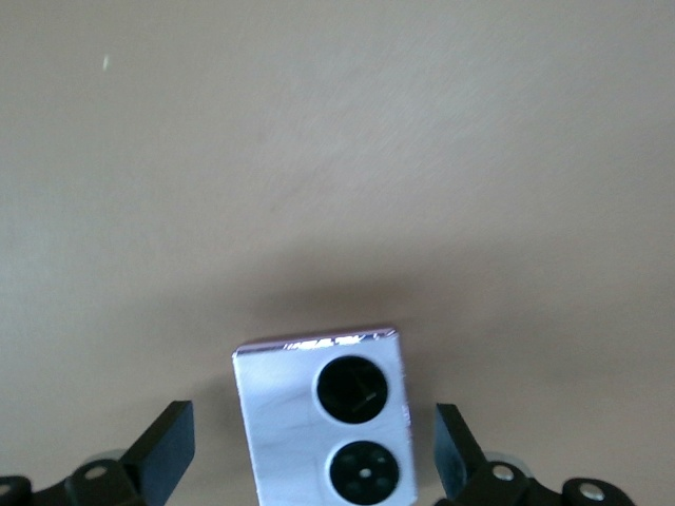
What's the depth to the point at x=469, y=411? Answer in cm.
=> around 19.5 cm
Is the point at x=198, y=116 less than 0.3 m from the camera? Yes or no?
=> yes
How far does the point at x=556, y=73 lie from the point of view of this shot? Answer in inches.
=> around 6.9 in
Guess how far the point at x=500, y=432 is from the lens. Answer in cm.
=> around 19.4 cm
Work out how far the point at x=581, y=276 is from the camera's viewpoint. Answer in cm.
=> around 18.4 cm
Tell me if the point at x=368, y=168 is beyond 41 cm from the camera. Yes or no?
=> no
